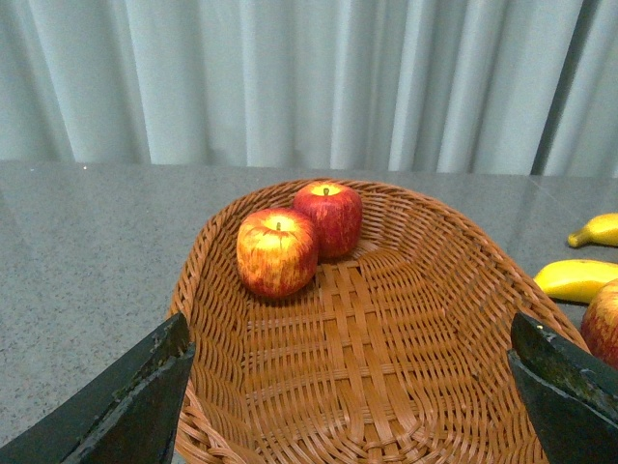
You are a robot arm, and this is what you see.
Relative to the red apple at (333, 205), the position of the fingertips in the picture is lower.
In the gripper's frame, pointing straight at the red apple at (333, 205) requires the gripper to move down.
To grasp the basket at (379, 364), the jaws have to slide right.
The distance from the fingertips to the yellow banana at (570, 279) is 32.8 centimetres.
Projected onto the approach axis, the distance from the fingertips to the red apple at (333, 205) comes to 23.3 centimetres.
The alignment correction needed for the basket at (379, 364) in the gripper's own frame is 4.0 centimetres to the right and 14.0 centimetres down.
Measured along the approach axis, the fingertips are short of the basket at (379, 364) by 11.0 centimetres.
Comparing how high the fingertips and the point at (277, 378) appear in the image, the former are higher.
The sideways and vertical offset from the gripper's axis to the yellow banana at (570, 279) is 22.5 centimetres to the right and 13.4 centimetres down.
